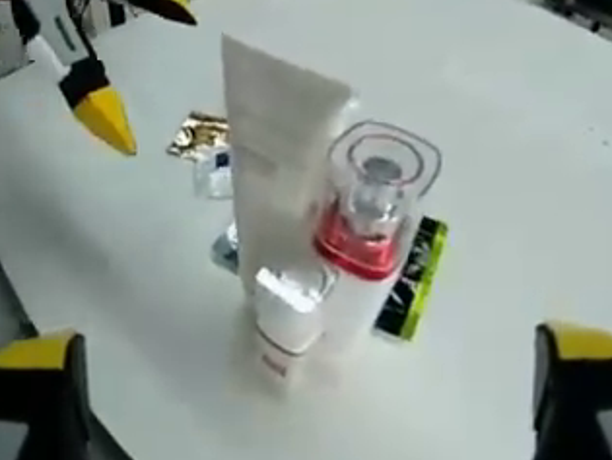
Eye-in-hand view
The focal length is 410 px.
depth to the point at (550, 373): 8cm.
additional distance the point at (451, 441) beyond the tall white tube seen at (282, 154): 6cm.
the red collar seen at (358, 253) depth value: 16cm.
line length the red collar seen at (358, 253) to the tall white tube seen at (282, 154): 5cm.
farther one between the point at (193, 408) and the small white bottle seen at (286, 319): The point at (193, 408).
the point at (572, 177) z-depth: 39cm.
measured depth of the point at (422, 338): 27cm.
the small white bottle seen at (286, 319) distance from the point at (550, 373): 11cm.
